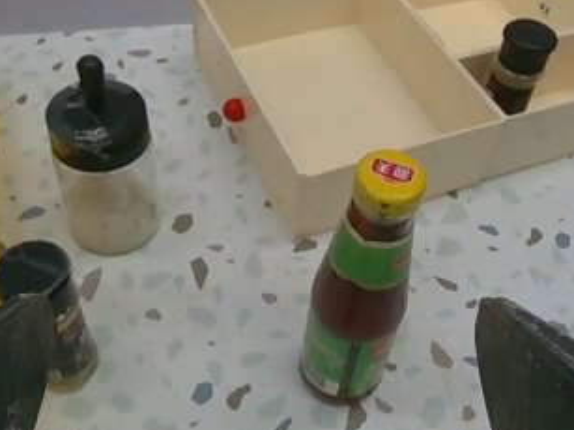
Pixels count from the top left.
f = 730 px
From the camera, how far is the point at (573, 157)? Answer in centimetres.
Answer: The camera is 61.1 centimetres from the point at (573, 157).
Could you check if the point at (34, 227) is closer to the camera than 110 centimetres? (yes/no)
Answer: yes
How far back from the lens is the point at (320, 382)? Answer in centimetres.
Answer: Estimated at 44.0 centimetres.
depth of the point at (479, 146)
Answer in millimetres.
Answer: I'd say 541 millimetres.
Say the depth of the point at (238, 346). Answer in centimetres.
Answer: Approximately 48.0 centimetres.
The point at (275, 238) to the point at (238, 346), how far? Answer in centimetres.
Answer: Best guess: 9.3 centimetres.
